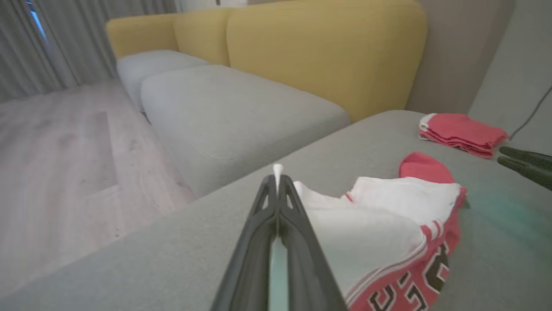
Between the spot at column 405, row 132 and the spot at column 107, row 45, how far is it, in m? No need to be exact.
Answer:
approx. 3.44 m
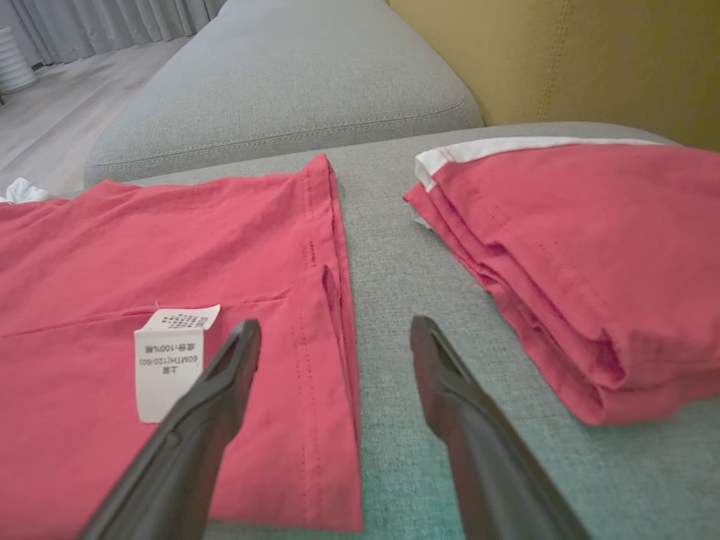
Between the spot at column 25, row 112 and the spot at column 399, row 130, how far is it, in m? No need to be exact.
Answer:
approx. 2.55 m
